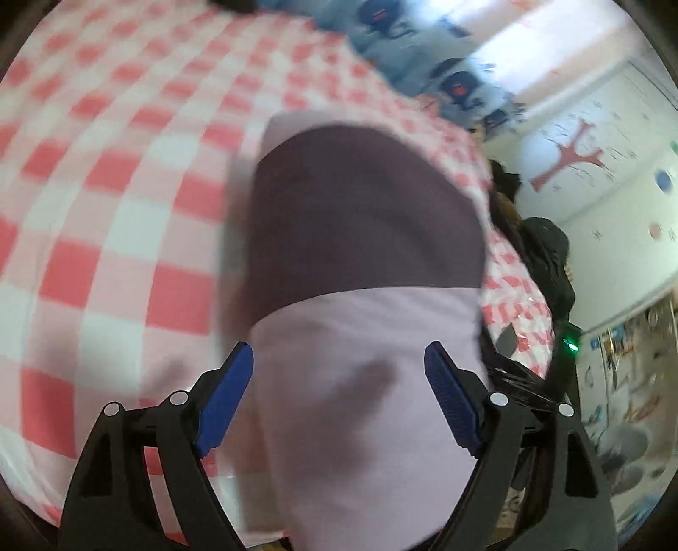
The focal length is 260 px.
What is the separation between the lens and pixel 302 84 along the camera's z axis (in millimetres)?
482

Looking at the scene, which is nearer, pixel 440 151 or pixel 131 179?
pixel 131 179

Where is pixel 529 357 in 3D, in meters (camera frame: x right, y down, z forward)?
(0.577, 0.239, 0.598)

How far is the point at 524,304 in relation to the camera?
693 mm

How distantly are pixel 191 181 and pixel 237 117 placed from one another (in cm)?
14.5

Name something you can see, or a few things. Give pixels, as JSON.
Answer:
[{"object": "checked bedcover", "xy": [105, 203]}, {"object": "jacket", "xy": [364, 262]}]

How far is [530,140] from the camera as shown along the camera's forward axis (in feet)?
3.93

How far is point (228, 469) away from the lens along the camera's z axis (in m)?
0.14

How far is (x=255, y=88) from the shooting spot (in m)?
0.38

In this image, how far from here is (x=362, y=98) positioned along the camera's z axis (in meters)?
0.63

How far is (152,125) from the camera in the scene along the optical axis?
0.632 feet

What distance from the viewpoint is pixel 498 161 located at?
4.596 ft

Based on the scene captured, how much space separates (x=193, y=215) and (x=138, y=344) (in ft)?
0.38

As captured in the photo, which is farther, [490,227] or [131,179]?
[490,227]

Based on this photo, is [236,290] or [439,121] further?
[439,121]

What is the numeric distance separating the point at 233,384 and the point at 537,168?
187.6cm

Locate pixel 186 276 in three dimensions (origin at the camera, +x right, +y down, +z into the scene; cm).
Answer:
(-11.0, -0.1, 17.1)

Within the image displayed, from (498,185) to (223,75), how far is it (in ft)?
4.95
